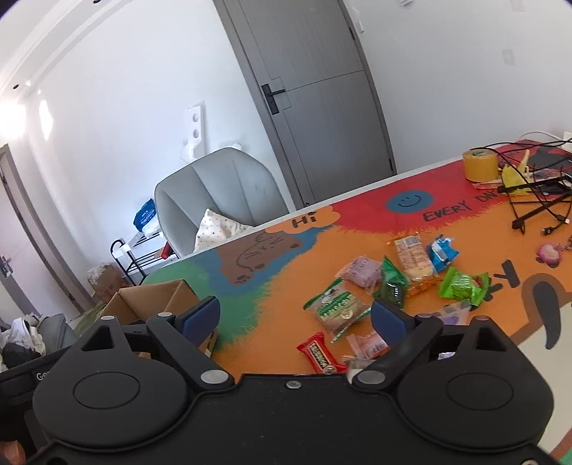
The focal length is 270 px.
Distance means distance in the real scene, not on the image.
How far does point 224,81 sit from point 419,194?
1.678 m

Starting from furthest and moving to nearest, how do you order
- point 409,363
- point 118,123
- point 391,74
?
point 118,123 > point 391,74 > point 409,363

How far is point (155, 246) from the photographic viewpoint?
2097mm

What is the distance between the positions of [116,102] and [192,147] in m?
0.818

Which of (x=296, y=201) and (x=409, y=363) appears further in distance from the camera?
(x=296, y=201)

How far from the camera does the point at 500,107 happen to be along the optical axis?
2.089 ft

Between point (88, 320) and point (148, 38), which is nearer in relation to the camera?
point (148, 38)

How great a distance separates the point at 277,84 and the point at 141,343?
6.282 ft

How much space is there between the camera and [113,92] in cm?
151.1

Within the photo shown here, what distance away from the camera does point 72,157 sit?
169.0 centimetres

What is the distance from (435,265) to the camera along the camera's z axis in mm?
301

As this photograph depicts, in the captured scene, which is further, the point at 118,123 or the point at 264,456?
the point at 118,123

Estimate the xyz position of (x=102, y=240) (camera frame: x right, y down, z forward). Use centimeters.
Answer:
(-184.4, 4.3, 209.6)

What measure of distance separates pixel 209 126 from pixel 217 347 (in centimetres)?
177.7

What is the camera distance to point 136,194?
6.341 feet

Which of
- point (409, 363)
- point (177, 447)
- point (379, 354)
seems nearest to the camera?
point (177, 447)

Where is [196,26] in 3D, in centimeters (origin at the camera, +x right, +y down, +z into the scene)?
(-69.5, -149.6, 137.4)

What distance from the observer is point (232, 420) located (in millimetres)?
43

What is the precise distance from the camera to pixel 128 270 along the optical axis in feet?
6.948

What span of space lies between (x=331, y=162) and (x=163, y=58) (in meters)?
1.519

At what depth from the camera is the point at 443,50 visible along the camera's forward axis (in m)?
0.777

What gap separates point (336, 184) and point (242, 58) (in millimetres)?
1184

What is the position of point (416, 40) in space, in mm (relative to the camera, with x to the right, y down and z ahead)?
(579, -923, 912)
